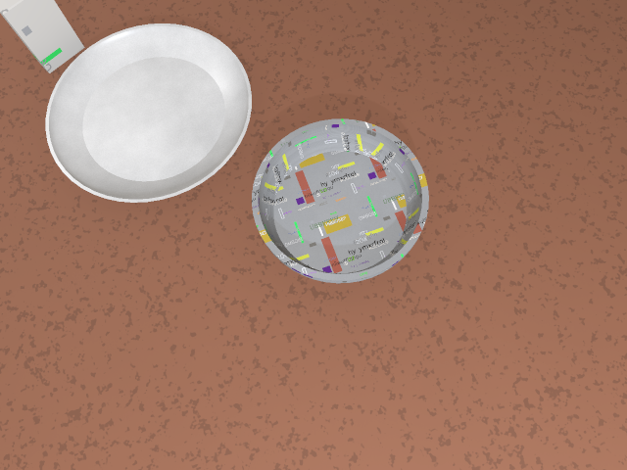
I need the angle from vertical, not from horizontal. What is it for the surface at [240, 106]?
58°
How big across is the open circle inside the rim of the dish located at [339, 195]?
101 mm
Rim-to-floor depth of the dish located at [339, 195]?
22 mm
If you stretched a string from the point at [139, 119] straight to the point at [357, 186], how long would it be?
165 mm
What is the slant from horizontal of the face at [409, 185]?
66°
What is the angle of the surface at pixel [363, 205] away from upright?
90°
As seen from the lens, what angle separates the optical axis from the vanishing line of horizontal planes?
69°
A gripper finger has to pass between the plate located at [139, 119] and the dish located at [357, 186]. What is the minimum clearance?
28 mm
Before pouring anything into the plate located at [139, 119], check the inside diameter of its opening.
141 mm
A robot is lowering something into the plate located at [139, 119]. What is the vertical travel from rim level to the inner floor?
12 mm
